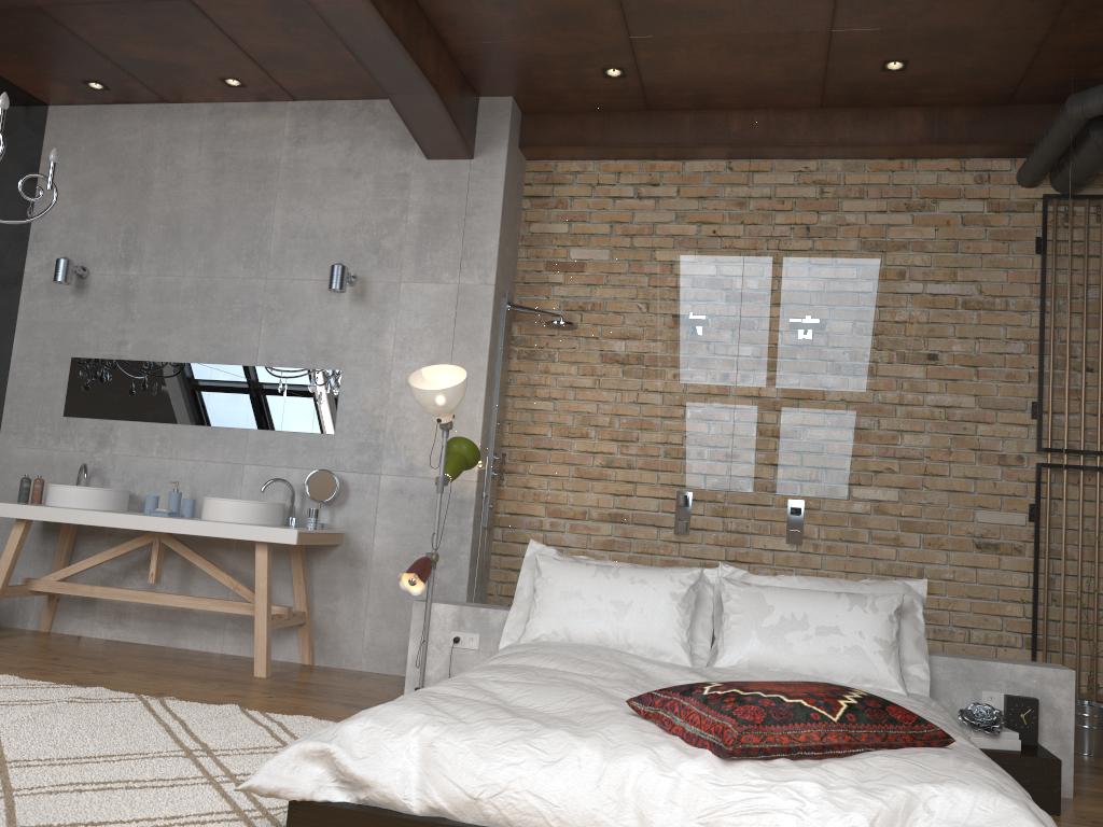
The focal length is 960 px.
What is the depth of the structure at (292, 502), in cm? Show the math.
Endpoints: (262, 485), (296, 525)
Real size ≈ 29.7 cm
Apparent size = √((296 − 262)² + (525 − 485)²) = 52 px
Distance from the camera = focal length × real size / apparent size = 960 × 29.7 / 52 = 548.3 cm
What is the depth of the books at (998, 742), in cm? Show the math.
Endpoints: (970, 739), (1020, 741)
Real size ≈ 19.4 cm
Apparent size = √((1020 − 970)² + (741 − 739)²) = 50 px
Distance from the camera = focal length × real size / apparent size = 960 × 19.4 / 50 = 372.5 cm
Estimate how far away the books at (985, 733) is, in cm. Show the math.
Endpoints: (959, 724), (1018, 732)
Real size ≈ 23.4 cm
Apparent size = √((1018 − 959)² + (732 − 724)²) = 60 px
Distance from the camera = focal length × real size / apparent size = 960 × 23.4 / 60 = 374.4 cm
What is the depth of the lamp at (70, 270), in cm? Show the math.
Endpoints: (54, 271), (88, 271)
Real size ≈ 21.8 cm
Apparent size = 88 − 54 = 34 px
Distance from the camera = focal length × real size / apparent size = 960 × 21.8 / 34 = 615.5 cm
